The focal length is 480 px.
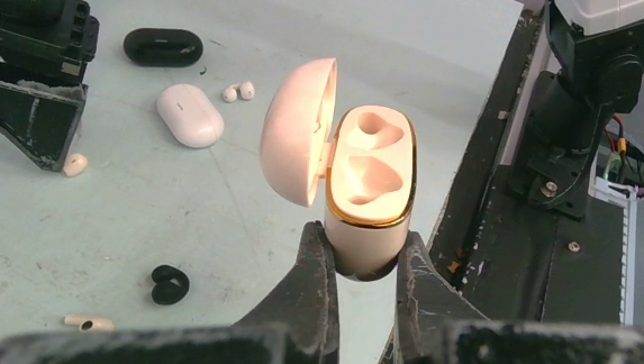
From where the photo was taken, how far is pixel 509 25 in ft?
1.940

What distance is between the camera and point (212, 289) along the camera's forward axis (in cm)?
32.6

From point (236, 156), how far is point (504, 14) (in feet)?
1.379

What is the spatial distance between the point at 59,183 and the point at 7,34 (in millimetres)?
115

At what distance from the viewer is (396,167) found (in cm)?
12.4

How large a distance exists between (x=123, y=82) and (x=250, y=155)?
138mm

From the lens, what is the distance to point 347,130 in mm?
137

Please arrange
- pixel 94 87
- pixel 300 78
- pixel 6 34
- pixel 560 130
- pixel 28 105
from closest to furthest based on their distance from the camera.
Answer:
pixel 300 78 → pixel 6 34 → pixel 28 105 → pixel 560 130 → pixel 94 87

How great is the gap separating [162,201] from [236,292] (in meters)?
0.092

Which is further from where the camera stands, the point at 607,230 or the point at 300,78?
the point at 607,230

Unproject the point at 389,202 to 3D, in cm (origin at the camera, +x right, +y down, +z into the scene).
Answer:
(1.6, 0.5, 11.5)

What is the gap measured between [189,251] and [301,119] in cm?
25.1

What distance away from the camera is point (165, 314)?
31.3 cm

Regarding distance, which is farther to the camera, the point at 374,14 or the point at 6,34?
the point at 374,14

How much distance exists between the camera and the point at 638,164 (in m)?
0.437

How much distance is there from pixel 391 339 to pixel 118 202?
21.9cm

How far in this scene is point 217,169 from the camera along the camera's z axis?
0.391 metres

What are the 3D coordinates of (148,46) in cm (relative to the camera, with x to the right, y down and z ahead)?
(-15.1, -12.0, 44.7)

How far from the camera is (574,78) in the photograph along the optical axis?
0.352 m

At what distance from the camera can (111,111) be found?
1.378 feet

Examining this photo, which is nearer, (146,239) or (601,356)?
(601,356)

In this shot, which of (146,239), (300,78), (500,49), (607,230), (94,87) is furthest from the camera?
(500,49)

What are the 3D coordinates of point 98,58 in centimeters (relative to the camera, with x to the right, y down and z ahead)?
(-19.9, -11.1, 46.1)
